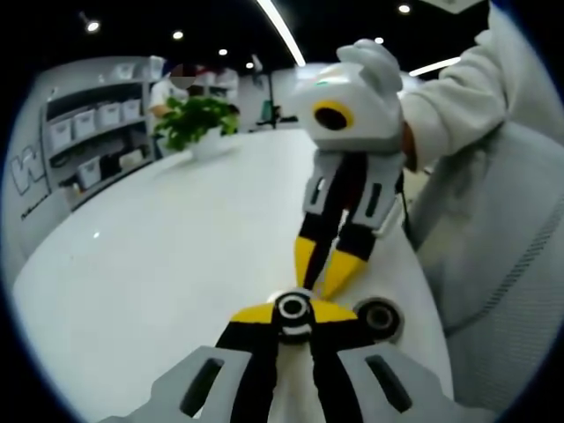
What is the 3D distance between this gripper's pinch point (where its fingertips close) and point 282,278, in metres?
0.054

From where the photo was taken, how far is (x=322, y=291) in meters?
0.141

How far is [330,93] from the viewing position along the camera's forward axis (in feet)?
0.312

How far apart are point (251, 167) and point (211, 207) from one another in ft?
0.769

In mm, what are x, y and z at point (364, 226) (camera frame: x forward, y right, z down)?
(128, 55, 7)

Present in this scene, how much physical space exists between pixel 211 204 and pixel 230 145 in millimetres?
807

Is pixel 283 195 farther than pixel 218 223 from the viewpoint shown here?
Yes

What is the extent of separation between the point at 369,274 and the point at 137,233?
0.355 m

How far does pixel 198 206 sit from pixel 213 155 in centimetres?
51.3

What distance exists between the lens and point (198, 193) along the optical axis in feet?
1.231

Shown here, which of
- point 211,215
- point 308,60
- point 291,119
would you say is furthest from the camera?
point 308,60

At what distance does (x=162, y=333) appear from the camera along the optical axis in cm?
10.9

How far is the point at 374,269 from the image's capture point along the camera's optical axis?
0.551ft

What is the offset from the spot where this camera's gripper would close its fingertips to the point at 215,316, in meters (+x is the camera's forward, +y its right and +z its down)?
(0.016, -0.064, 0.025)

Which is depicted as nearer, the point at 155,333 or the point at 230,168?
the point at 155,333

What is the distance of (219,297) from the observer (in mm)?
150

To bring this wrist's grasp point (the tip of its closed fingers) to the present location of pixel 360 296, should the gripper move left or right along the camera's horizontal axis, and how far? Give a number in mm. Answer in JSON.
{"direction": "right", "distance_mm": 59}

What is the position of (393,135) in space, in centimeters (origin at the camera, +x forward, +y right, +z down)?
(10.4, 7.1, -5.5)

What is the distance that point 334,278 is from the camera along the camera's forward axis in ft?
0.450

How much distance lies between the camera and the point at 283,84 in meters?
4.171

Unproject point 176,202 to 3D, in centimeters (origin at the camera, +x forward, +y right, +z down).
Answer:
(34.6, -23.7, -3.0)

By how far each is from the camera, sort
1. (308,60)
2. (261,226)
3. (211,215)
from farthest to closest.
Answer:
(308,60) > (211,215) > (261,226)

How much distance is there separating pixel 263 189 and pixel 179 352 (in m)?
0.311

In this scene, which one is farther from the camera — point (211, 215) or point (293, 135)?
point (293, 135)

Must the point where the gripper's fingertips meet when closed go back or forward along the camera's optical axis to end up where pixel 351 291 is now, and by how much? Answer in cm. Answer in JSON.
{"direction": "forward", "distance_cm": 3.4}

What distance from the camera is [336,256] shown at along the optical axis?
0.457 feet

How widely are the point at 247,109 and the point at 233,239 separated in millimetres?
5200
